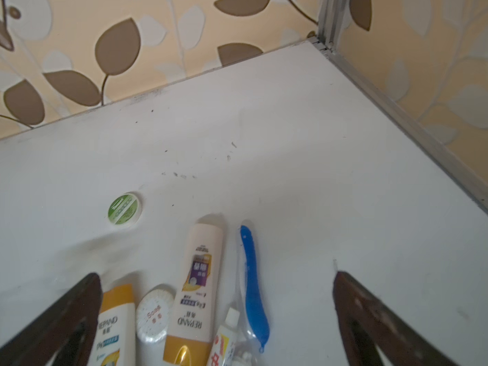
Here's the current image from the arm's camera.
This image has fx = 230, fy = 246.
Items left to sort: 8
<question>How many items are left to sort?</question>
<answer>There are 8 items left to sort.</answer>
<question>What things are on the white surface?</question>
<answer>Green disc, white round object, two orange-and-yellow packages, blue stick-like object, small whitish items</answer>
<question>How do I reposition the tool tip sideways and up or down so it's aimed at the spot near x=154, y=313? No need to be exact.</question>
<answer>Move the gripper 6 cm to the left and 17 cm down.</answer>
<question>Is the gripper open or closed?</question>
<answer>Open</answer>
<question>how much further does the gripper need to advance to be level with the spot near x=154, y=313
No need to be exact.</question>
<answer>That'd be 9 cm.</answer>
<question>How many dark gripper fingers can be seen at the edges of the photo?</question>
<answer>There are two gripper fingers in view.</answer>
